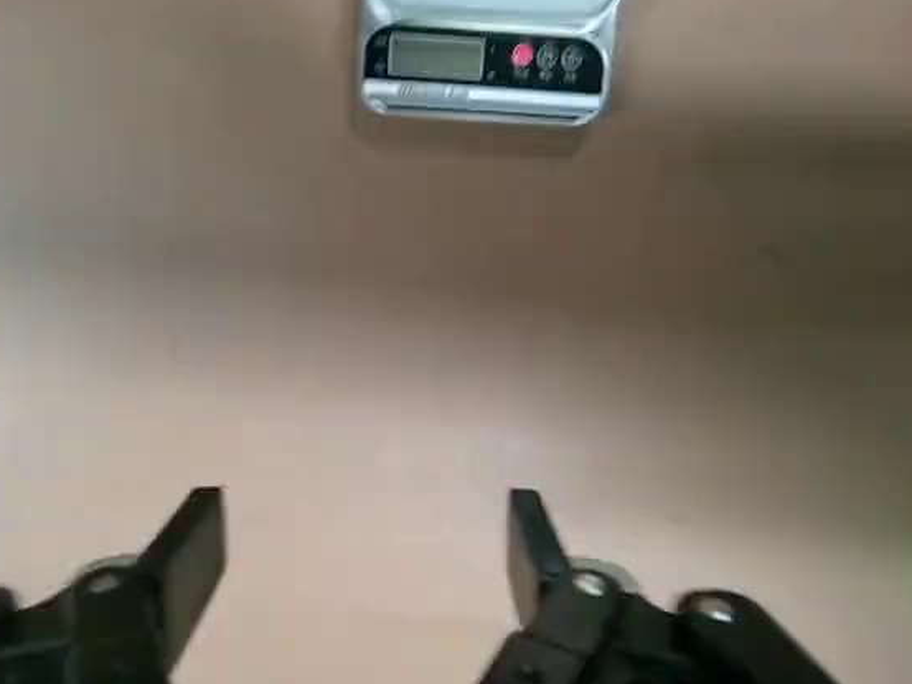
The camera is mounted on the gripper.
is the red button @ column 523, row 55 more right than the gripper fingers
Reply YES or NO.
YES.
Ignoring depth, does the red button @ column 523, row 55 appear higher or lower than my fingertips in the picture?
Higher.
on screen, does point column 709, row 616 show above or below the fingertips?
Below.
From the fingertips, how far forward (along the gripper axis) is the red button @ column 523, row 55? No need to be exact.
10 inches.
